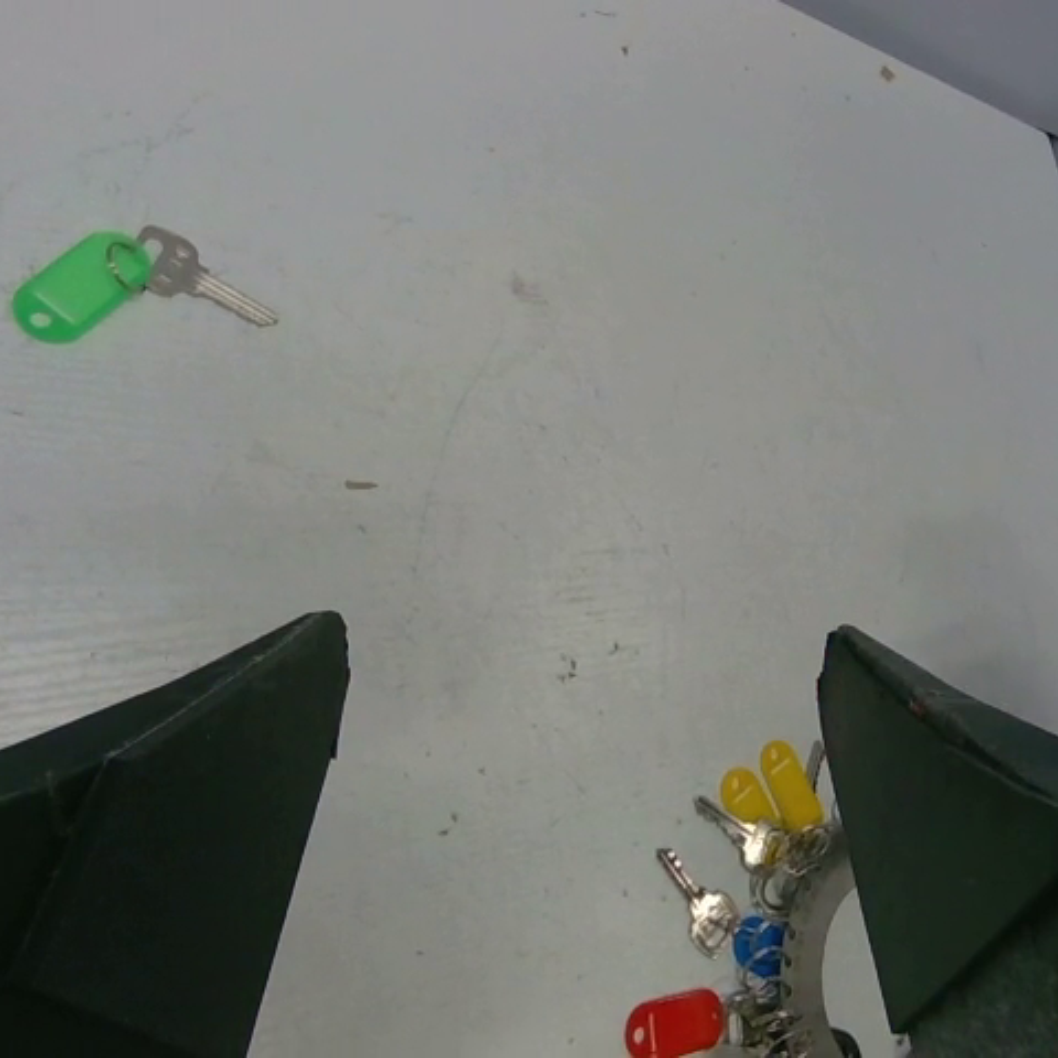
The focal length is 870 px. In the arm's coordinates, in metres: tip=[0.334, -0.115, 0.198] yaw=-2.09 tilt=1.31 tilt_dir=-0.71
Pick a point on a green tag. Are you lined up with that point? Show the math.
Green tag: at (56, 307)
Spot straight below the gripper: (287, 746)
Offset right in the image ≈ -0.097 m
Offset up in the image ≈ 0.133 m
Image right, in the arm's axes = (cos(yaw), sin(yaw)) = (cos(-2.09), sin(-2.09)) = (-0.496, -0.868)
Image up, in the arm's axes = (-sin(yaw), cos(yaw)) = (0.868, -0.496)
Move = offset right × image right + offset up × image up = -0.097 × (-0.496, -0.868) + 0.133 × (0.868, -0.496) = (0.164, 0.018) m
Goal = tip + move = (0.334, -0.115) + (0.164, 0.018) = (0.498, -0.097) m
Distance to move = √(0.164² + 0.018²) = 0.165 m
Lined up (within 0.02 m)? 0.165 ≥ 0.02, so no
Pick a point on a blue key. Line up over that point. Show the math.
Blue key: at (757, 937)
Spot straight below the gripper: (287, 746)
Offset right in the image ≈ 0.209 m
Offset up in the image ≈ -0.065 m
Image right, in the arm's axes = (cos(yaw), sin(yaw)) = (cos(-2.09), sin(-2.09)) = (-0.496, -0.868)
Image up, in the arm's axes = (-sin(yaw), cos(yaw)) = (0.868, -0.496)
Move = offset right × image right + offset up × image up = 0.209 × (-0.496, -0.868) + (-0.065) × (0.868, -0.496) = (-0.160, -0.149) m
Goal = tip + move = (0.334, -0.115) + (-0.160, -0.149) = (0.174, -0.264) m
Distance to move = √((-0.160)² + (-0.149)²) = 0.219 m
Lined up before the move (within 0.02 m)? 0.219 ≥ 0.02, so no
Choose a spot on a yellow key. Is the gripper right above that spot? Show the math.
Yellow key: at (796, 799)
Spot straight below the gripper: (287, 746)
Offset right in the image ≈ 0.238 m
Offset up in the image ≈ -0.005 m
Image right, in the arm's axes = (cos(yaw), sin(yaw)) = (cos(-2.09), sin(-2.09)) = (-0.496, -0.868)
Image up, in the arm's axes = (-sin(yaw), cos(yaw)) = (0.868, -0.496)
Move = offset right × image right + offset up × image up = 0.238 × (-0.496, -0.868) + (-0.005) × (0.868, -0.496) = (-0.122, -0.204) m
Goal = tip + move = (0.334, -0.115) + (-0.122, -0.204) = (0.212, -0.319) m
Distance to move = √((-0.122)² + (-0.204)²) = 0.238 m
Lined up (within 0.02 m)? 0.238 ≥ 0.02, so no
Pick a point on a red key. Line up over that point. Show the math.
Red key: at (668, 1026)
Spot straight below the gripper: (287, 746)
Offset right in the image ≈ 0.163 m
Offset up in the image ≈ -0.096 m
Image right, in the arm's axes = (cos(yaw), sin(yaw)) = (cos(-2.09), sin(-2.09)) = (-0.496, -0.868)
Image up, in the arm's axes = (-sin(yaw), cos(yaw)) = (0.868, -0.496)
Move = offset right × image right + offset up × image up = 0.163 × (-0.496, -0.868) + (-0.096) × (0.868, -0.496) = (-0.164, -0.094) m
Goal = tip + move = (0.334, -0.115) + (-0.164, -0.094) = (0.170, -0.209) m
Distance to move = √((-0.164)² + (-0.094)²) = 0.189 m
Lined up before the move (within 0.02 m)? 0.189 ≥ 0.02, so no
